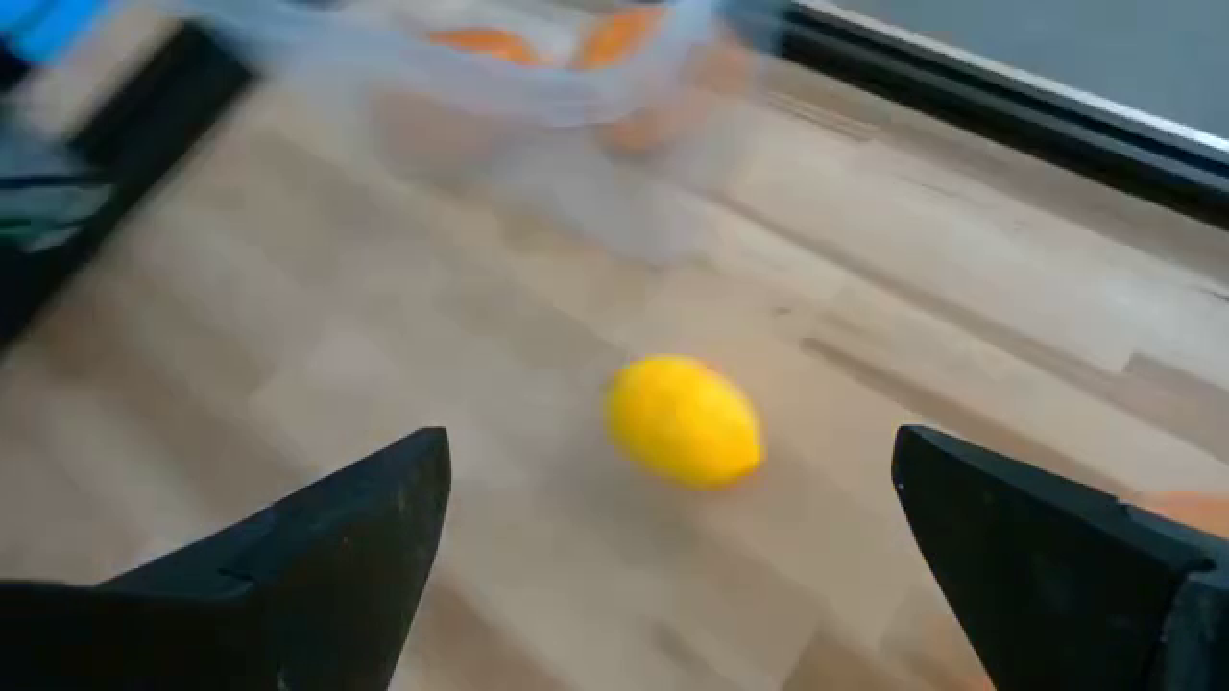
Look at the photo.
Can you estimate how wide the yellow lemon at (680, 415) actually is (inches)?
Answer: 1.8 inches.
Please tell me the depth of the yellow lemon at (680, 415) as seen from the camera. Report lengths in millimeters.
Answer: 246 millimeters.
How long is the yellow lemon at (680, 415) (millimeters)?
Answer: 67 millimeters.
